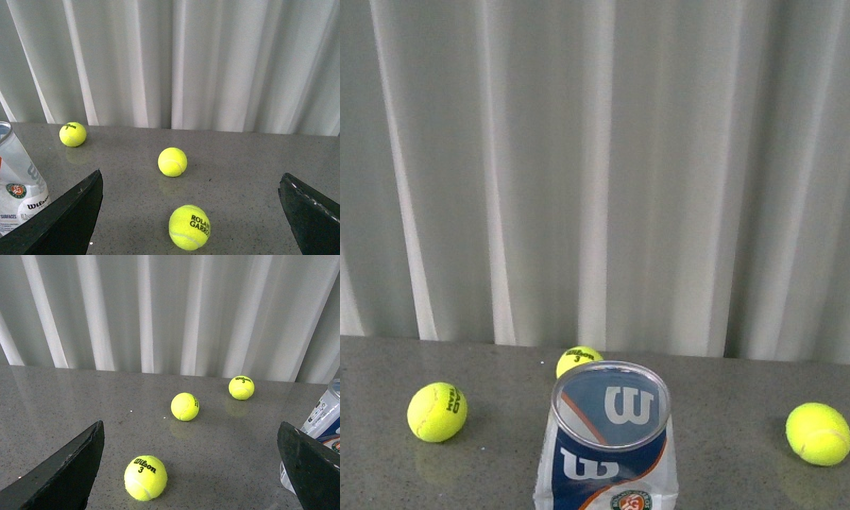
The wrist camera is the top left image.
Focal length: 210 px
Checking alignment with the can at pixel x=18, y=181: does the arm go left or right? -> Left.
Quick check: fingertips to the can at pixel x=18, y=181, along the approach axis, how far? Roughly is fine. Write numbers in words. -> Twelve centimetres.
